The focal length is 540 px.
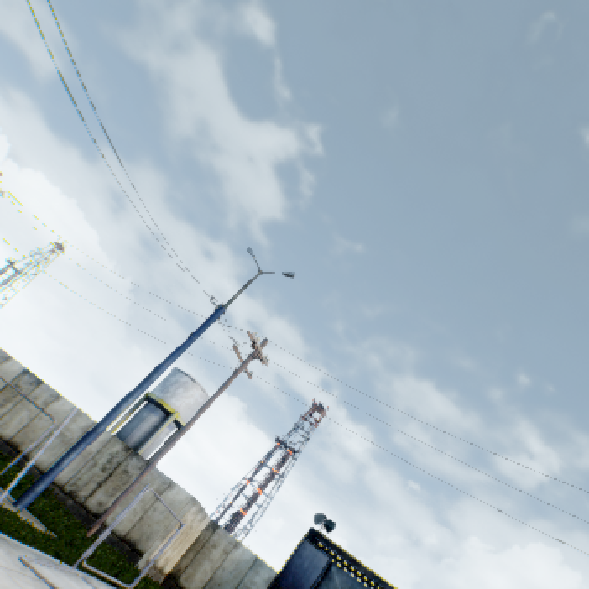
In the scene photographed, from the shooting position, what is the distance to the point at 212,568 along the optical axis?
25.1 metres

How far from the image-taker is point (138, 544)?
75.1ft

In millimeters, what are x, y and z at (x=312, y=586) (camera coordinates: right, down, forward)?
(1043, 13318, 24204)

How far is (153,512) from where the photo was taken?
2361 cm

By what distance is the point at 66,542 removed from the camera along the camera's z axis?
15483mm

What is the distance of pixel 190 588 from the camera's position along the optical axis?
2468cm

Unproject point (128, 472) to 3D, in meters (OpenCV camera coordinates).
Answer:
(-7.06, 7.91, 24.76)

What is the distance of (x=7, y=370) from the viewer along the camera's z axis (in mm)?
28371

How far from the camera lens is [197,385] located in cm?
4719

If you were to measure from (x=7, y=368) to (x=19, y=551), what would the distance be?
828 inches

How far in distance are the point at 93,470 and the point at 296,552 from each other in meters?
9.90

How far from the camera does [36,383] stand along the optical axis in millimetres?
27793

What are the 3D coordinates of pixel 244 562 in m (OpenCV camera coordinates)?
(-2.09, 12.47, 25.09)

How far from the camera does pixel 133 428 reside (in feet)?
148

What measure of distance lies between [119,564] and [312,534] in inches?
425

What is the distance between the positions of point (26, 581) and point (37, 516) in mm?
9428
